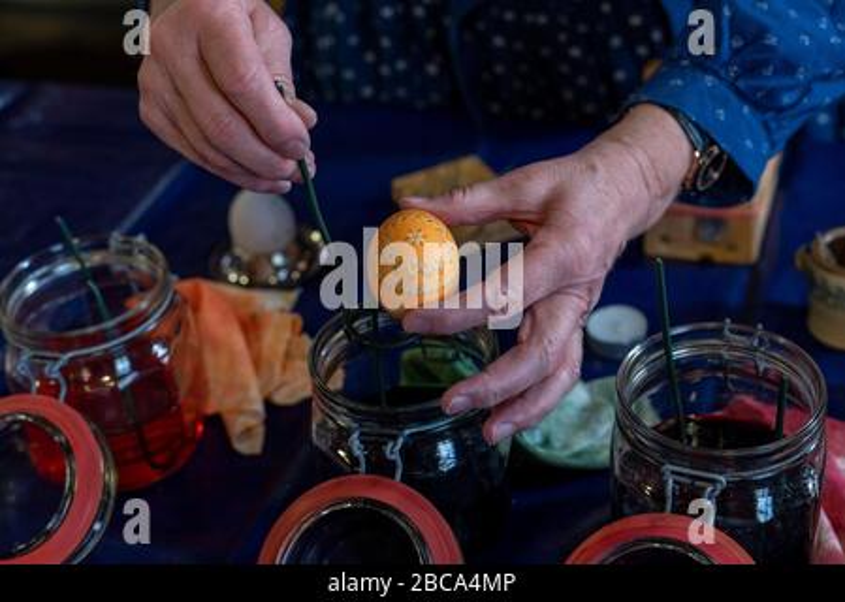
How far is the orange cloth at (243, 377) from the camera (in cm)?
86.7
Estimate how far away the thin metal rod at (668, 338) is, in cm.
62.4
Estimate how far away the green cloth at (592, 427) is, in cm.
76.5
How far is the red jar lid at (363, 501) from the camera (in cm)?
59.0
